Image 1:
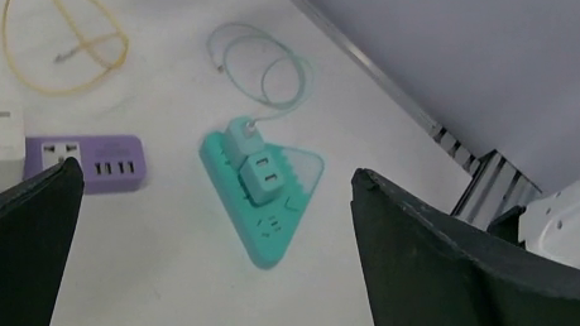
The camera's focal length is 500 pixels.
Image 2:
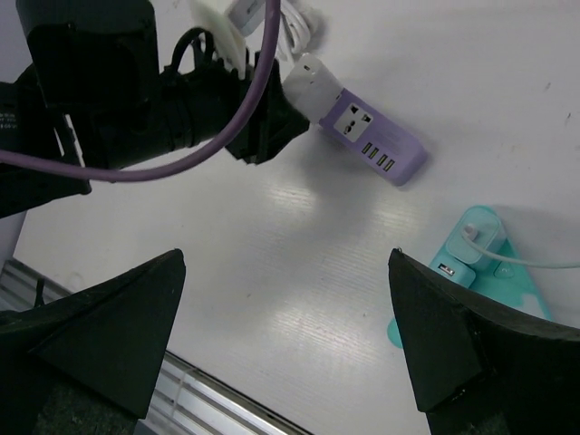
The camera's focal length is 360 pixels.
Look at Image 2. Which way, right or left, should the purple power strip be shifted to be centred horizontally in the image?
left

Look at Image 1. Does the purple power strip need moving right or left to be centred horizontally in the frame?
right

